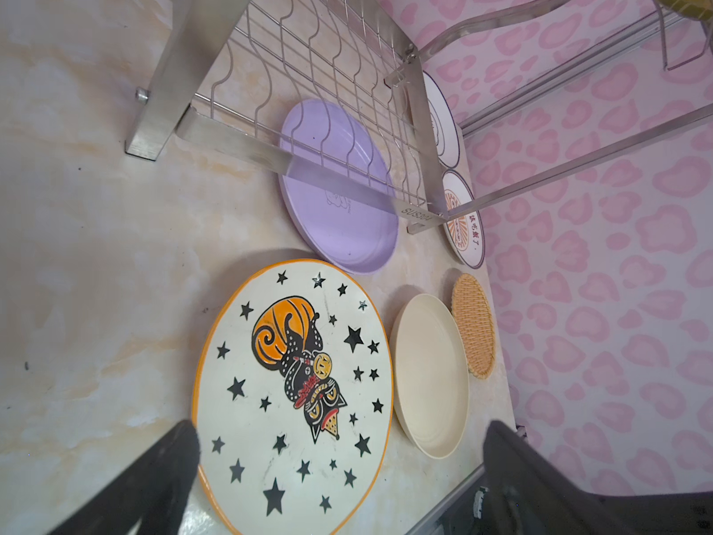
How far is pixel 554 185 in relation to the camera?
2.413ft

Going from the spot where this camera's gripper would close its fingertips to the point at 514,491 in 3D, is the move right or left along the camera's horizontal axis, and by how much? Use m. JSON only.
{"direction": "right", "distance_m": 0.048}

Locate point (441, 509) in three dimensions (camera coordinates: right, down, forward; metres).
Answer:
(0.110, 0.296, 0.400)

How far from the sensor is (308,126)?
0.320 metres

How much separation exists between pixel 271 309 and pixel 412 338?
229 millimetres

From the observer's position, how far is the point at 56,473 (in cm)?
15.0

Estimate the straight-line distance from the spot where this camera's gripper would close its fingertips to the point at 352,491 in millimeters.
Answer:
227

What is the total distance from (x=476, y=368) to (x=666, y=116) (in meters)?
0.596

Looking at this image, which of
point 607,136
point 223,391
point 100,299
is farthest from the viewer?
point 607,136

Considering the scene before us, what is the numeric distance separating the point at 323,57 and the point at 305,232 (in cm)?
25.2

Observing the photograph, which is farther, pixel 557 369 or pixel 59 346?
pixel 557 369

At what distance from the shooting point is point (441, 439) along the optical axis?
416 millimetres

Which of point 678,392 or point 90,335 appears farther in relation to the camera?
point 678,392

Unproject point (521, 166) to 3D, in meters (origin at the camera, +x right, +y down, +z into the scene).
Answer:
(0.412, -0.237, 0.784)

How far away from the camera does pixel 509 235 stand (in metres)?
0.786

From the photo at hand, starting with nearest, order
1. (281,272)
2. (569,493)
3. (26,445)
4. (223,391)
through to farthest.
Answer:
1. (569,493)
2. (26,445)
3. (223,391)
4. (281,272)

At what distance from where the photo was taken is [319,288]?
11.74 inches

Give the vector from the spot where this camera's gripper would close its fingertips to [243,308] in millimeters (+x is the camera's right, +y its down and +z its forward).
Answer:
(-82, -21, 134)

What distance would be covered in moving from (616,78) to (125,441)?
98.3 centimetres

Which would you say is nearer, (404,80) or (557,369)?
(404,80)

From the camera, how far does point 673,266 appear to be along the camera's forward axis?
60.0 centimetres

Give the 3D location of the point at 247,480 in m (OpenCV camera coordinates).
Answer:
(-0.079, 0.143, 0.210)

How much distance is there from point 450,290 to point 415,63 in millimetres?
367

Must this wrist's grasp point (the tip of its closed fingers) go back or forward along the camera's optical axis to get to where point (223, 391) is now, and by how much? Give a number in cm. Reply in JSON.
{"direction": "forward", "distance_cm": 11.7}

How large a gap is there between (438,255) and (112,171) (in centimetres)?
48.4

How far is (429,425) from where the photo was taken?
412mm

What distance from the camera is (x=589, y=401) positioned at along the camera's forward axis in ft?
2.145
